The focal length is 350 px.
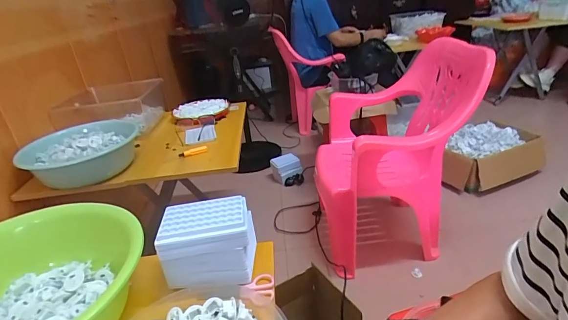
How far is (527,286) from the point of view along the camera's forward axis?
293mm

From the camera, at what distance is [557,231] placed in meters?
0.266

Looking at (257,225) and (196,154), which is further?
(257,225)

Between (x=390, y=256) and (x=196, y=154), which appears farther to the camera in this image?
(x=390, y=256)

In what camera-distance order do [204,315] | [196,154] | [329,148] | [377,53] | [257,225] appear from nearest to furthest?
[204,315], [196,154], [329,148], [377,53], [257,225]

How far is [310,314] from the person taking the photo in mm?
993

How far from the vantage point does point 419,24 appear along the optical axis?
220.8 centimetres

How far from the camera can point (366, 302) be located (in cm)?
120.6

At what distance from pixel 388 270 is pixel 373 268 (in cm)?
5.7

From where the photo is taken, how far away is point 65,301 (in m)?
0.517

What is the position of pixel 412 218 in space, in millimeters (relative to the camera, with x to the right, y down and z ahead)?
(512, 232, 1382)

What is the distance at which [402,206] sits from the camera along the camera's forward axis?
1.439 metres

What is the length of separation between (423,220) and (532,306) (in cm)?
96.7

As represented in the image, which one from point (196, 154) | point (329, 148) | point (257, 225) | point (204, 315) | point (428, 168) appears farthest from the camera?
point (257, 225)

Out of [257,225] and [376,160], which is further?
[257,225]

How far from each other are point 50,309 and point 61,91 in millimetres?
826

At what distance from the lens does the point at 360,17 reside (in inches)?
80.92

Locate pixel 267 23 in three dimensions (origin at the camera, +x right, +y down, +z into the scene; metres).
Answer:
(-0.098, -0.819, 2.083)

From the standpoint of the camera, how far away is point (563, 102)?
230.8 centimetres

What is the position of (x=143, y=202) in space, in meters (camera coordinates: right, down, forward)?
(-0.465, 0.140, 1.150)

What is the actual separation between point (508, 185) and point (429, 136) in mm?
837

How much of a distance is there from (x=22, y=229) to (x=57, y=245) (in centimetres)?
5.6

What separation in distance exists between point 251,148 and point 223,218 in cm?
152.3
